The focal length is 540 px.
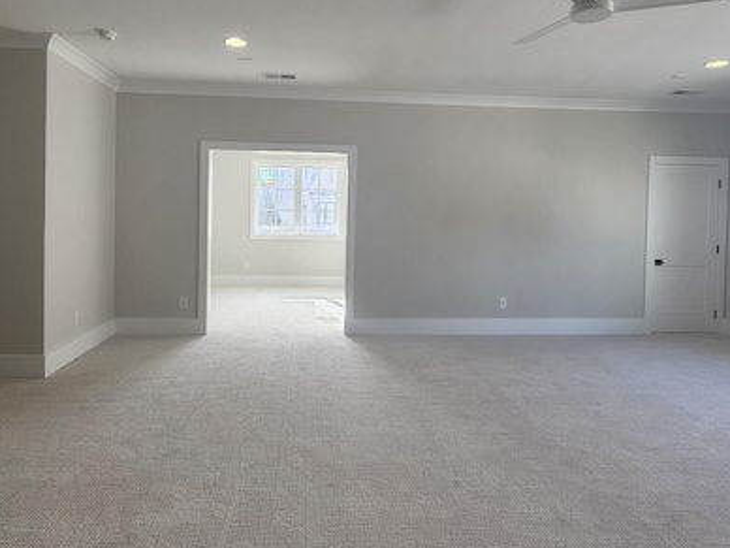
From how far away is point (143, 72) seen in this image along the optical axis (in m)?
5.01

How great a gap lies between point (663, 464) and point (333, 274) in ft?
23.9

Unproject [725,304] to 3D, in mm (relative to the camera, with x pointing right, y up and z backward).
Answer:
(4145, -318, -6390)

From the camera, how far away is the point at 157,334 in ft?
18.8

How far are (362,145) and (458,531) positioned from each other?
4.24 m

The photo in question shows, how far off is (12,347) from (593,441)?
418 centimetres

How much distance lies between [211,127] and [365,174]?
5.64 feet

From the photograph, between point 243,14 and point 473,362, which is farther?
point 473,362

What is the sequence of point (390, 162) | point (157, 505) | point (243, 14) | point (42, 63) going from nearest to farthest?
point (157, 505)
point (243, 14)
point (42, 63)
point (390, 162)

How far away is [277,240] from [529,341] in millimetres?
5209

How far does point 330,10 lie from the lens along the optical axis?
127 inches

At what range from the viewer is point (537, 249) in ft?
20.1

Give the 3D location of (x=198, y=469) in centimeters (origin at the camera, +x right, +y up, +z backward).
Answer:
(-85, -98, -286)

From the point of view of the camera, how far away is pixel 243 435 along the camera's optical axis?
3.28m

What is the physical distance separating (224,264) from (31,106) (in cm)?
569

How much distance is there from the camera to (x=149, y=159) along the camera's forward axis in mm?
5555

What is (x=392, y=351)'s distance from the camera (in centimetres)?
531

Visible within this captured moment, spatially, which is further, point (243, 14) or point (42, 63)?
point (42, 63)

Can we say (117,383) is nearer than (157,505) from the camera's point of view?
No

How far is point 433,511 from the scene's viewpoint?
252 cm

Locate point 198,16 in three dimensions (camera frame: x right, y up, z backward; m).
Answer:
(-1.09, 1.69, -3.38)

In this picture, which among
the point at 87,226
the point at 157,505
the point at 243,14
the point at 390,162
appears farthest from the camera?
the point at 390,162

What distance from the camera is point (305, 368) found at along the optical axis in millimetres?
4722
